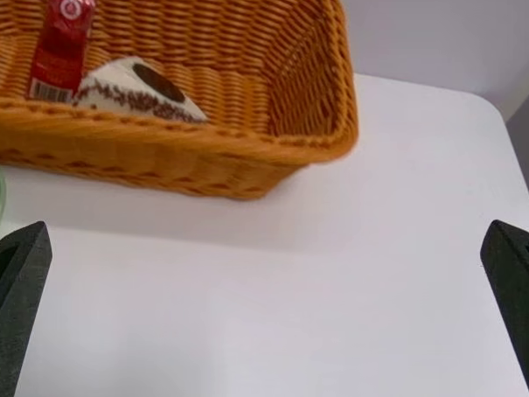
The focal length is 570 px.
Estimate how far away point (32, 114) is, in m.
0.305
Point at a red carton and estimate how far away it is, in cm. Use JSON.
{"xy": [60, 49], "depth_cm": 36.3}
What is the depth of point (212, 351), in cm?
34.6
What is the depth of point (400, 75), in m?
0.519
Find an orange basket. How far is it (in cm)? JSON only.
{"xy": [228, 18], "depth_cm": 44.2}
